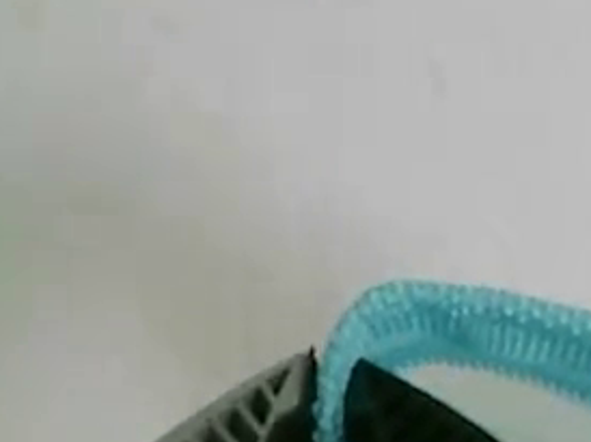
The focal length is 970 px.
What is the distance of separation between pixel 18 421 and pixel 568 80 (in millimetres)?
186

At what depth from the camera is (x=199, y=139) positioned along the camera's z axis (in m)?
0.294

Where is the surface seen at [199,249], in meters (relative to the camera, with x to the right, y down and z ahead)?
(-0.028, 0.008, 0.288)

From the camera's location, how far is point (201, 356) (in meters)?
0.281

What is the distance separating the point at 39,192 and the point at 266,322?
0.265 feet

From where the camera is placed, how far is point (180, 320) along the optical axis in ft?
0.934

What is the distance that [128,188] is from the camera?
0.296m

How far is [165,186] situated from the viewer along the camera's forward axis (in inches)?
11.56

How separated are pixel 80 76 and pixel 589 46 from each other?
0.506 feet

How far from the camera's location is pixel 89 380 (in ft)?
0.942

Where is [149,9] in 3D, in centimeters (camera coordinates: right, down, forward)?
(-4.5, -6.6, 30.5)

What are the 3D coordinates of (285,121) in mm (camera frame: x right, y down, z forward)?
(-3, -30, 290)

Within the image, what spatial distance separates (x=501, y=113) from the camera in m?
0.278

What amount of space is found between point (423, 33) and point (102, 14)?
3.96 inches

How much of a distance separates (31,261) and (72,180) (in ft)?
0.088

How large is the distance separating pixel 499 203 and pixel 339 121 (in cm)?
5.3

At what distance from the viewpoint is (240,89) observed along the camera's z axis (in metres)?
0.294

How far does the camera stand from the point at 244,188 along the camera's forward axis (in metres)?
0.289
